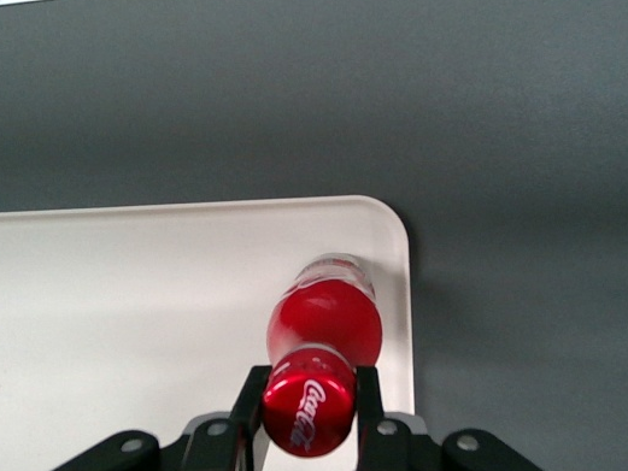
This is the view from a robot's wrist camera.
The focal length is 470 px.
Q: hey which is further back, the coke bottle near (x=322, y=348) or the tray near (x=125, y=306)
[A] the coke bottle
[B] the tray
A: [B] the tray
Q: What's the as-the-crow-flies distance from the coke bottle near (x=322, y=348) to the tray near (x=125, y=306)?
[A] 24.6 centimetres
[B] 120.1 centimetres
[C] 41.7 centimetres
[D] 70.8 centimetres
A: [A] 24.6 centimetres
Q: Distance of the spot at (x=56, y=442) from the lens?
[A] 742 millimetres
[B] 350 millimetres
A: [B] 350 millimetres
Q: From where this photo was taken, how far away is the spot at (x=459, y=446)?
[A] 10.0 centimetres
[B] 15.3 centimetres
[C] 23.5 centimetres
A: [A] 10.0 centimetres
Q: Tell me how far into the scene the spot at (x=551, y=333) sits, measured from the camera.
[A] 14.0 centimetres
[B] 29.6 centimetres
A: [B] 29.6 centimetres
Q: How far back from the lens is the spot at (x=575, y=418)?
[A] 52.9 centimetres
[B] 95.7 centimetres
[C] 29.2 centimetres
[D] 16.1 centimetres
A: [C] 29.2 centimetres
